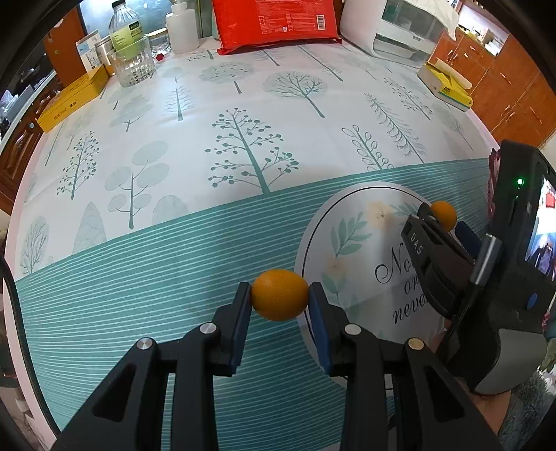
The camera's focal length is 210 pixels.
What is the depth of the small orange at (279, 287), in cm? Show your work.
True span ≈ 2.9 cm
Endpoints: (279, 269), (279, 321)
Span in pixels = 321 − 269 = 52 px
Distance = focal length × true span / span in pixels = 210 × 2.9 / 52 = 11.7 cm
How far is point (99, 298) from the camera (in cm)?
13.5
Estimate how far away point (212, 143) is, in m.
0.195
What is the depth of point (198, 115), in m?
0.211
